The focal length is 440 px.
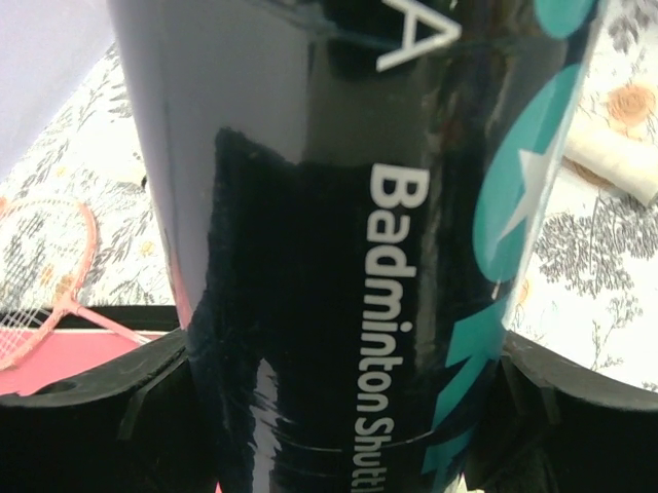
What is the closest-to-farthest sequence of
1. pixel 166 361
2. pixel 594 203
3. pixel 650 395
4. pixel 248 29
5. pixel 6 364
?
pixel 248 29 → pixel 650 395 → pixel 166 361 → pixel 594 203 → pixel 6 364

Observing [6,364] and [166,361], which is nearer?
[166,361]

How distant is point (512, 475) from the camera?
0.292 feet

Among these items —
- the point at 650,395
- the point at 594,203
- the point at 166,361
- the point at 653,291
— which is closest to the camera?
the point at 650,395

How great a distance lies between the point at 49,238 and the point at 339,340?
0.522m

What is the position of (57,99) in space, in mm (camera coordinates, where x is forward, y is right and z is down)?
(596, -353, -192)

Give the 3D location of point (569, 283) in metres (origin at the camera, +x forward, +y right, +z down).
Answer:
(0.253, 0.143, 0.022)

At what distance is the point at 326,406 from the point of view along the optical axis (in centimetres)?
7.1

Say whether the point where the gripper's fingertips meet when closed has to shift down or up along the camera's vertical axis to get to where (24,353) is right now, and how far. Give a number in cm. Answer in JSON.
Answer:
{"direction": "down", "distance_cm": 7.7}

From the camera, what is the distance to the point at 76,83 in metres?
0.594

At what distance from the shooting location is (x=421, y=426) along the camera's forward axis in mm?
76

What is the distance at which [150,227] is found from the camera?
431mm

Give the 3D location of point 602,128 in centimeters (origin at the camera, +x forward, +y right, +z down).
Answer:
(25.6, 16.5, -7.1)

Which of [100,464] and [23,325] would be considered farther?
[23,325]

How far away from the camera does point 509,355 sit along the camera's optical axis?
3.64 inches

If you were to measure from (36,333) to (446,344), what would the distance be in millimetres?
444

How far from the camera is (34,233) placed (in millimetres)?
506

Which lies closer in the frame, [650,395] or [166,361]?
[650,395]

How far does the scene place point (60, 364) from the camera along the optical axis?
39.4 cm

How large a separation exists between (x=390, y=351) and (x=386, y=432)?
1.8 cm

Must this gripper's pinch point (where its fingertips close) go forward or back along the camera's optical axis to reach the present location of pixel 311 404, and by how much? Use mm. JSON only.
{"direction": "back", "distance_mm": 78}

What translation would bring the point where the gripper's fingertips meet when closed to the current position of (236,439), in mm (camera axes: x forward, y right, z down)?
(-65, -24, 16)

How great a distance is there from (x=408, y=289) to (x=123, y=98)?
566mm

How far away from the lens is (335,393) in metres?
0.070

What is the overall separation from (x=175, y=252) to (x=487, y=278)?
4.9cm

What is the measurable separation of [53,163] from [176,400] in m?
0.558

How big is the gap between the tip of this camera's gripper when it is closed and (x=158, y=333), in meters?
0.264
